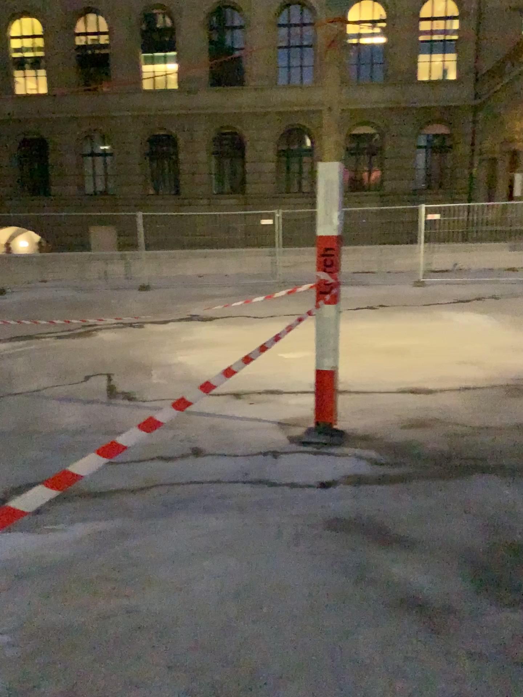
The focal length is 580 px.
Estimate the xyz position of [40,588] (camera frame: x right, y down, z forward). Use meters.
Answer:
(-1.01, 1.13, 2.65)

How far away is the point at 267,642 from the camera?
87.9 inches

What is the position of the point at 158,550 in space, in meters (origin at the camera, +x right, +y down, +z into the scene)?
(-0.52, 1.06, 2.92)

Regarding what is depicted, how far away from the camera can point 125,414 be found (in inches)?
193

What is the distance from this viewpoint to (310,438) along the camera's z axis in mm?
4312

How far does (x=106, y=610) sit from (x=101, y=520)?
0.81 metres

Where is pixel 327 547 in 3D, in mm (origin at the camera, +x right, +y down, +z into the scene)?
(331, 1028, 2879)

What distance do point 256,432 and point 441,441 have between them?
54.0 inches

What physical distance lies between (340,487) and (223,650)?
1510 millimetres

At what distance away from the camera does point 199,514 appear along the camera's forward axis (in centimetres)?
327

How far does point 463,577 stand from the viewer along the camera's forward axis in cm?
258

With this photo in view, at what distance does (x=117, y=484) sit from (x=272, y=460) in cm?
105

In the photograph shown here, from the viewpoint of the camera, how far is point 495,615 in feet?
7.64

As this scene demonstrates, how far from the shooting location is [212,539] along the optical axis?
3.00 meters

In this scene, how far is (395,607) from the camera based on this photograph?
7.89 feet

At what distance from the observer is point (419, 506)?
128 inches

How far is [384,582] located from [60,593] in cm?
145
